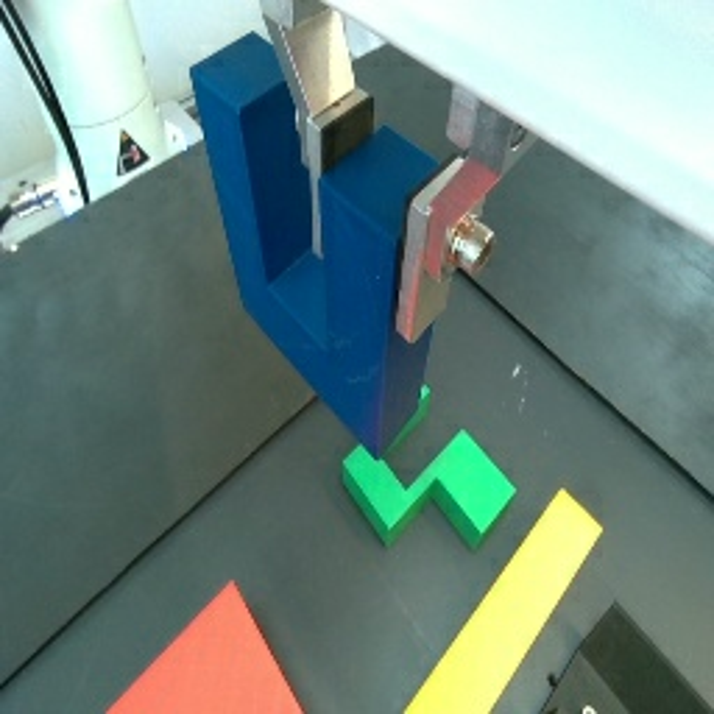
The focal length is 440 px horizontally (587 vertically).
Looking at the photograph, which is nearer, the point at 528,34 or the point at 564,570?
the point at 528,34

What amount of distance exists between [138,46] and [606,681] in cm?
58.9

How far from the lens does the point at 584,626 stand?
1.120 ft

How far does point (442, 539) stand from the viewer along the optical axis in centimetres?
37.6

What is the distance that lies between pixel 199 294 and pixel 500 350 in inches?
12.27

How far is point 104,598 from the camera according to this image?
1.166 feet

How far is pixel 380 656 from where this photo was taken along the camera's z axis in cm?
33.3

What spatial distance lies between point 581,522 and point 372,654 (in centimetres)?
18.2

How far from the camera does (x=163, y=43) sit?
80.3 centimetres

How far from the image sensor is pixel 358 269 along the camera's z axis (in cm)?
14.7

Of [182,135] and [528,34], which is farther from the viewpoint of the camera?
[182,135]

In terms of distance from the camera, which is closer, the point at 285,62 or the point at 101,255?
the point at 285,62

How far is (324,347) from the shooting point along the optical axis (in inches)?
7.76

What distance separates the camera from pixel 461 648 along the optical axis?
301 mm

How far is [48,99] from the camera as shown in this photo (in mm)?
387

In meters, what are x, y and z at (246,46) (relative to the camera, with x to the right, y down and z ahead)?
(-0.042, -0.097, 0.179)

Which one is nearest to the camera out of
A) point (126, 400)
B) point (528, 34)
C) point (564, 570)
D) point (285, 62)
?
point (528, 34)

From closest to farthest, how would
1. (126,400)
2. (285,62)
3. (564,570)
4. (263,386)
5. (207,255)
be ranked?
(285,62), (564,570), (126,400), (207,255), (263,386)

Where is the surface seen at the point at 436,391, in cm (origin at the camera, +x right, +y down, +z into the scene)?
(9.0, 2.4, 44.9)

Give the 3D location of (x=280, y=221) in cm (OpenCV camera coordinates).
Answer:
(-3.1, -4.8, 20.1)

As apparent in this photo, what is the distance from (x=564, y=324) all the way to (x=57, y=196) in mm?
594

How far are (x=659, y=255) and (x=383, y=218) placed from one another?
41.3cm

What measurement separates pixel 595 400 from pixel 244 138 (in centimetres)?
41.1
